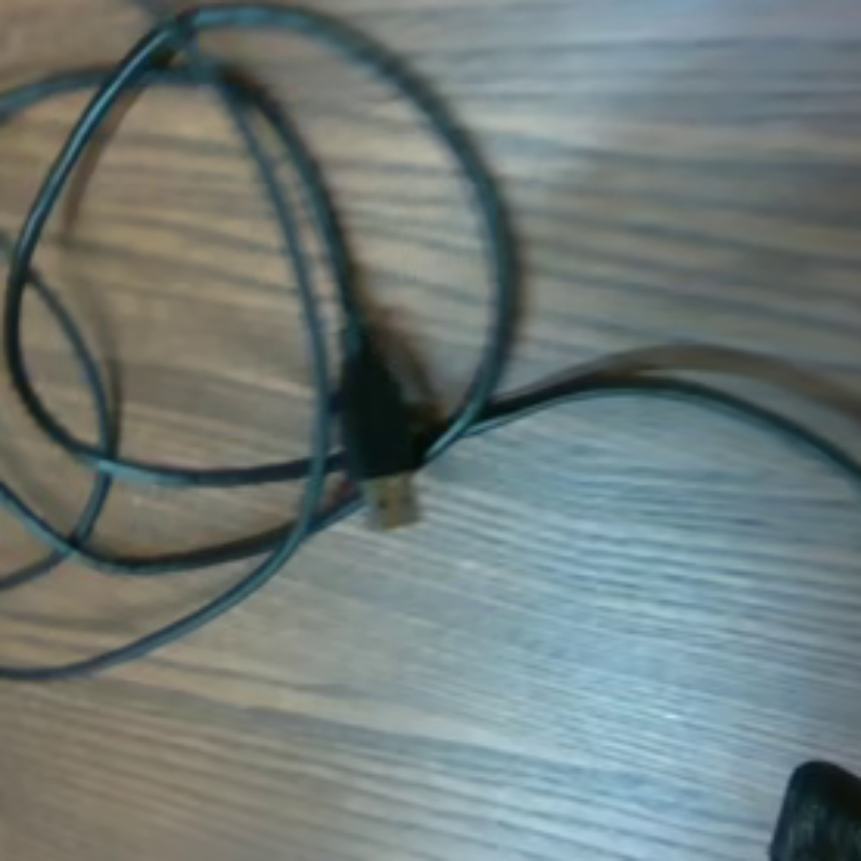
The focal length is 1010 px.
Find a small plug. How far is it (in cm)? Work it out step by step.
Position in the image: (377, 418)
Edges: (368, 339), (392, 527)
Size in pixels = sqrt((392 - 368)**2 + (527 - 339)**2) = 190 px
True size ~ 4.5 cm
Distance from the camera = focal length * true size / size in pixels = 1010 * 4.5 / 190 = 23.9 cm
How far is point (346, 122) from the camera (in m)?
0.23
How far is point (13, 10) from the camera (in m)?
0.25
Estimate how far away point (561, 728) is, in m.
0.27
